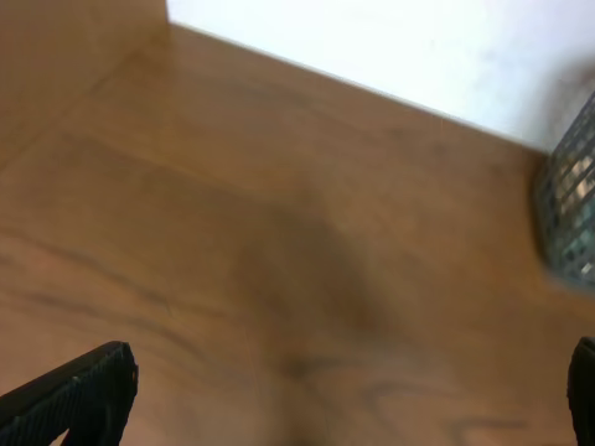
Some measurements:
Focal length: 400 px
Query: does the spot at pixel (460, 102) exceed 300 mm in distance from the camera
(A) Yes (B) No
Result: A
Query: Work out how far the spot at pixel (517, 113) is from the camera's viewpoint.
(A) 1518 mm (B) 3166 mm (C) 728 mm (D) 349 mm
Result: C
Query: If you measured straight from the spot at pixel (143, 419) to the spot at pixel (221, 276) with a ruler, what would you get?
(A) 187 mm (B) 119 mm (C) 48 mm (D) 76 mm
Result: A
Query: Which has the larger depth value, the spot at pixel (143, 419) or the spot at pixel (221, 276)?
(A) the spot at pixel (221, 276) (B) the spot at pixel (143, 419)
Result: A
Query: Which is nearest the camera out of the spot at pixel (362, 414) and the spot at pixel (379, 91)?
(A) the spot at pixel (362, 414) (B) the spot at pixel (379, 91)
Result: A
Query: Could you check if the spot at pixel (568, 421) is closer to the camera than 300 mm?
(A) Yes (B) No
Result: B
